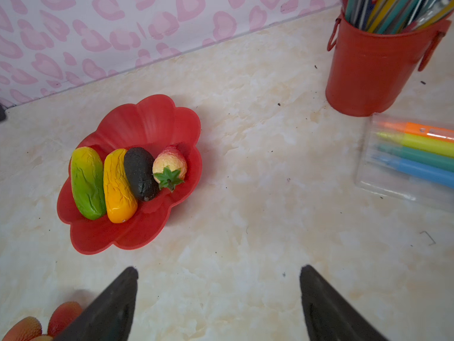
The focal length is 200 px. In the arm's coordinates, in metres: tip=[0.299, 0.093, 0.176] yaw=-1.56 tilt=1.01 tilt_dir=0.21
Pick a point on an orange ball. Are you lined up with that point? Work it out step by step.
Orange ball: at (26, 330)
Going straight down, the gripper lands at: (258, 280)
Gap right in the picture ~ -0.259 m
Gap up in the picture ~ -0.044 m
Picture right, in the arm's axes = (cos(yaw), sin(yaw)) = (cos(-1.56), sin(-1.56)) = (0.011, -1.000)
Picture up, in the arm's axes = (-sin(yaw), cos(yaw)) = (1.000, 0.011)
Move = gap right * picture right + gap up * picture up = -0.259 * (0.011, -1.000) + (-0.044) * (1.000, 0.011) = (-0.047, 0.259) m
Target = tip + move = (0.299, 0.093) + (-0.047, 0.259) = (0.252, 0.352) m
Distance to move = sqrt((-0.047)**2 + 0.259**2) = 0.263 m
Lined up (within 0.02 m)? 0.263 >= 0.02, so no
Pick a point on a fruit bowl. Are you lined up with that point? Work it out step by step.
Fruit bowl: at (150, 124)
Going straight down, the gripper lands at: (258, 280)
Gap right in the picture ~ -0.170 m
Gap up in the picture ~ 0.242 m
Picture right, in the arm's axes = (cos(yaw), sin(yaw)) = (cos(-1.56), sin(-1.56)) = (0.011, -1.000)
Picture up, in the arm's axes = (-sin(yaw), cos(yaw)) = (1.000, 0.011)
Move = gap right * picture right + gap up * picture up = -0.170 * (0.011, -1.000) + 0.242 * (1.000, 0.011) = (0.240, 0.173) m
Target = tip + move = (0.299, 0.093) + (0.240, 0.173) = (0.539, 0.266) m
Distance to move = sqrt(0.240**2 + 0.173**2) = 0.296 m
Lined up (within 0.02 m)? 0.296 >= 0.02, so no
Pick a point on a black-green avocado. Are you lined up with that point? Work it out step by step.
Black-green avocado: at (138, 159)
Going straight down, the gripper lands at: (258, 280)
Gap right in the picture ~ -0.158 m
Gap up in the picture ~ 0.155 m
Picture right, in the arm's axes = (cos(yaw), sin(yaw)) = (cos(-1.56), sin(-1.56)) = (0.011, -1.000)
Picture up, in the arm's axes = (-sin(yaw), cos(yaw)) = (1.000, 0.011)
Move = gap right * picture right + gap up * picture up = -0.158 * (0.011, -1.000) + 0.155 * (1.000, 0.011) = (0.153, 0.160) m
Target = tip + move = (0.299, 0.093) + (0.153, 0.160) = (0.452, 0.253) m
Distance to move = sqrt(0.153**2 + 0.160**2) = 0.221 m
Lined up (within 0.02 m)? 0.221 >= 0.02, so no
